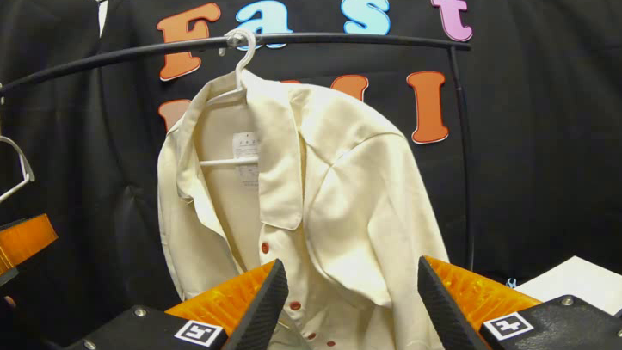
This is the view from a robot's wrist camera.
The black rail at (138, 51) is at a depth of 0.309 meters.
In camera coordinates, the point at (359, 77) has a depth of 0.948 meters.
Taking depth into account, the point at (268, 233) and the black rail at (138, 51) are 0.356 meters apart.
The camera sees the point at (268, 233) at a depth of 0.359 meters.
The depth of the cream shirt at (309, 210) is 0.317 meters.
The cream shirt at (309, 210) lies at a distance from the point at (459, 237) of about 1.076 meters.
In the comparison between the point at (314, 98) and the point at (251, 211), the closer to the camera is the point at (314, 98).
